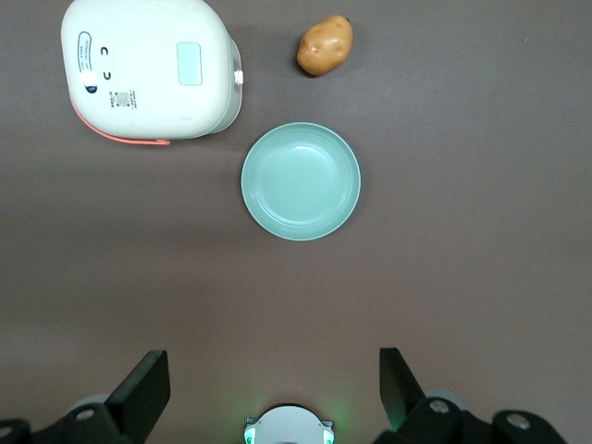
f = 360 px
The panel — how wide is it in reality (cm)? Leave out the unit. 2.5
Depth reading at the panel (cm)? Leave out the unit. 39.3
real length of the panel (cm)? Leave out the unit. 4.5
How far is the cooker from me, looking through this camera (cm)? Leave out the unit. 39.5
